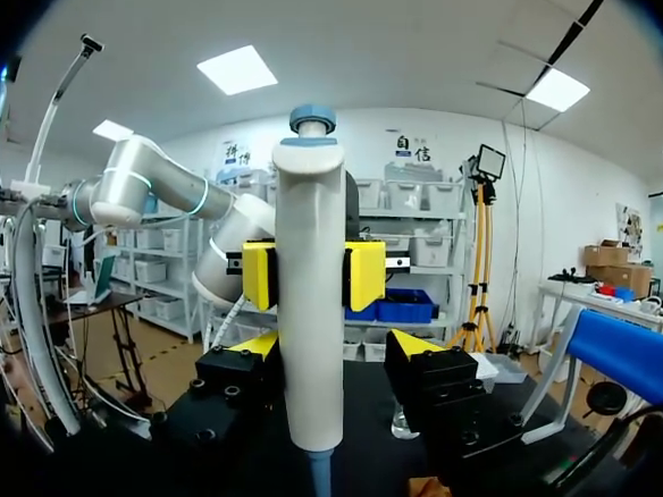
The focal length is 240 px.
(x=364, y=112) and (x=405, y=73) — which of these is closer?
(x=405, y=73)

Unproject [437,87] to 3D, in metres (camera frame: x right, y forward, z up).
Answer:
(1.010, 1.758, 1.549)

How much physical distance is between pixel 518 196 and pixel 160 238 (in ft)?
14.006

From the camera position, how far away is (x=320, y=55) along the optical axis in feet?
4.924

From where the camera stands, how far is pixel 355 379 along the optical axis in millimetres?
558

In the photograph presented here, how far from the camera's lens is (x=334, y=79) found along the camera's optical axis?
6.078 ft

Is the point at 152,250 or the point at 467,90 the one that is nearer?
the point at 467,90

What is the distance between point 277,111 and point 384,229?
184.9cm

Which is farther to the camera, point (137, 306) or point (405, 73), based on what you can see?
point (137, 306)

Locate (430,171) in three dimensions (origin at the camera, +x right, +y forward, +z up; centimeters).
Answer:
(99.0, 216.5, 76.7)

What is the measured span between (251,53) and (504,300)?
3.341 meters

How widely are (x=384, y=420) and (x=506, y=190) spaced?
2600 mm

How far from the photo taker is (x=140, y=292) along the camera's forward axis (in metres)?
2.467

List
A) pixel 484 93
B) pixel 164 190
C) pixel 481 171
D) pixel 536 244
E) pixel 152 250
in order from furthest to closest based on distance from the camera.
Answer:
pixel 152 250 → pixel 536 244 → pixel 484 93 → pixel 481 171 → pixel 164 190

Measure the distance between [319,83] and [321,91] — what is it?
13.6 centimetres

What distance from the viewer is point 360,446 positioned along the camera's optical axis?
1.021 feet

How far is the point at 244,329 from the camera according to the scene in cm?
196.6

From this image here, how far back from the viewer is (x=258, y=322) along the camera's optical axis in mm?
2110

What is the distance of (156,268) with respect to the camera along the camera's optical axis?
2.423 metres

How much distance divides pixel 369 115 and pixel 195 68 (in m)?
1.878

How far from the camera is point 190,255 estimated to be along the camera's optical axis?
2.220m

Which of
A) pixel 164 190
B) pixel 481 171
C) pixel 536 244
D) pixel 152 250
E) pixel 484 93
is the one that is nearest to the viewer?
pixel 164 190

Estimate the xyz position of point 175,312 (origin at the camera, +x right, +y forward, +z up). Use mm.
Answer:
(-1882, 2365, -772)
